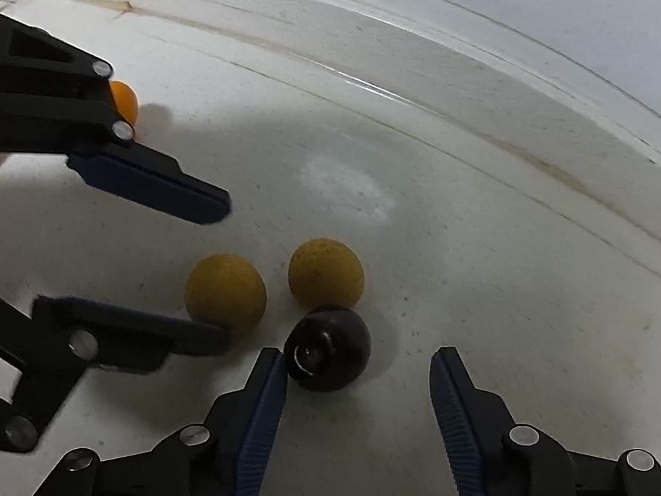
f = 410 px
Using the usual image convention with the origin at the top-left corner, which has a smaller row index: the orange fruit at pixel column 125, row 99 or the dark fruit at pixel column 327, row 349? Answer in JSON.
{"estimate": "the orange fruit"}
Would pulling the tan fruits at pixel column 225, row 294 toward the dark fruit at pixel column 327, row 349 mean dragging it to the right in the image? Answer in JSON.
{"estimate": "yes"}
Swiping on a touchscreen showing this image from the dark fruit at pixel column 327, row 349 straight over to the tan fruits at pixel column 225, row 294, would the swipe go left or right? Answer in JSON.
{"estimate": "left"}
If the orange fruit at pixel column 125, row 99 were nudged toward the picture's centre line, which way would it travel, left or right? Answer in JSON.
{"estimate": "right"}
